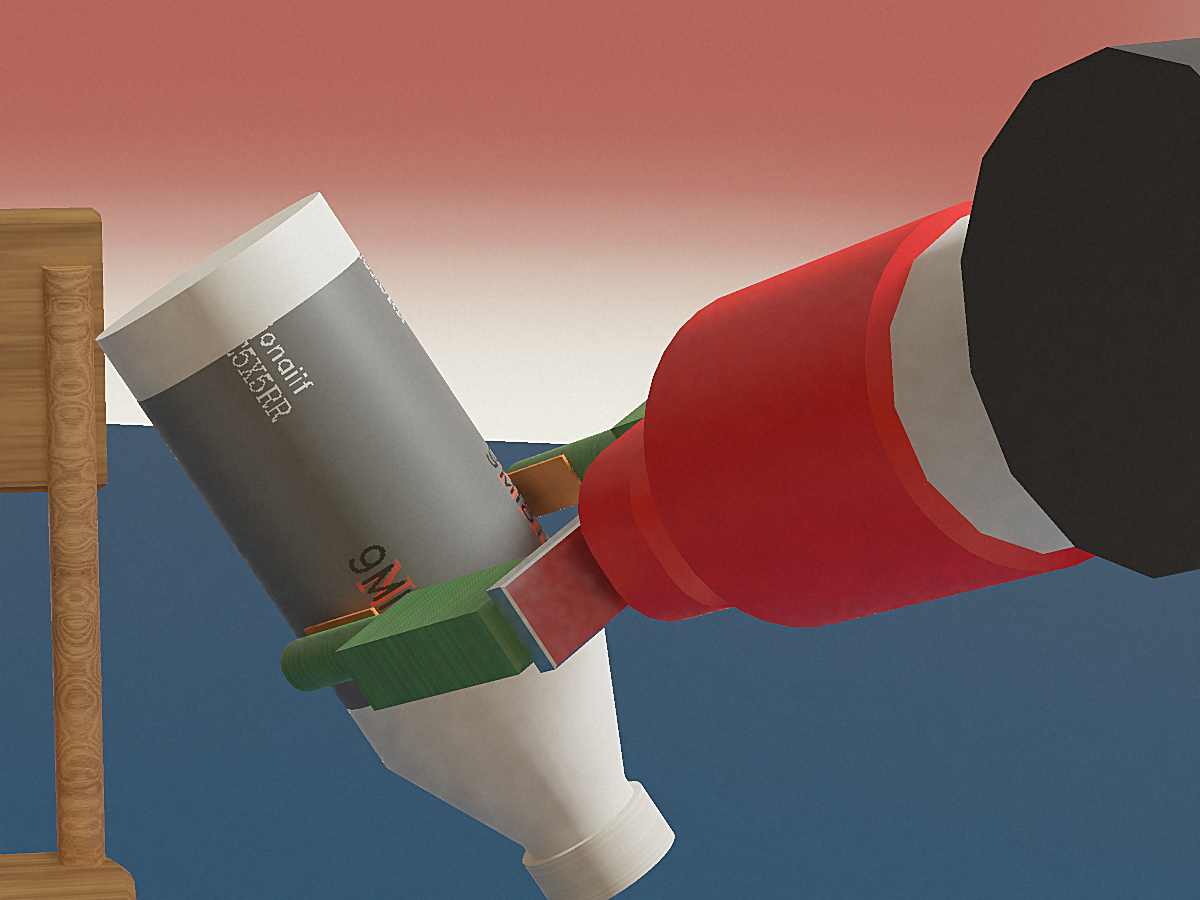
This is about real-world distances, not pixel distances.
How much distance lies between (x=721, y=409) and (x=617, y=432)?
0.13 meters

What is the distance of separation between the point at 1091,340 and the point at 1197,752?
317.2 cm

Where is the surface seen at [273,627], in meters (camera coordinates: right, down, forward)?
(-0.366, 0.199, 3.927)

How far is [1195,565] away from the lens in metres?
0.47

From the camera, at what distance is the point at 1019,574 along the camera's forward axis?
0.56 metres

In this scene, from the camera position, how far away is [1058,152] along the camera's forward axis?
485mm

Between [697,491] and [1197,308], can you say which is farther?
[697,491]

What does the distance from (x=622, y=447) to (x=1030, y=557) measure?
92 millimetres

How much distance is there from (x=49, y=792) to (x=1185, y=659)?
127.3 centimetres

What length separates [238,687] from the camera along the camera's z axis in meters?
3.73

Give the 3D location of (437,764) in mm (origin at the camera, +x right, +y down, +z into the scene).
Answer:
(-33, 64, 713)

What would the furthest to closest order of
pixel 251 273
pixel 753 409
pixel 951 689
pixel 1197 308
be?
1. pixel 951 689
2. pixel 251 273
3. pixel 753 409
4. pixel 1197 308

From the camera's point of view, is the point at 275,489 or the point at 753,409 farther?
the point at 275,489

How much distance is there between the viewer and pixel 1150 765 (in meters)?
3.55

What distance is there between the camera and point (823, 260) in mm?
579

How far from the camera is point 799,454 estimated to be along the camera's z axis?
56.0 cm

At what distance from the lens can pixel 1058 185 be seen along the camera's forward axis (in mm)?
486
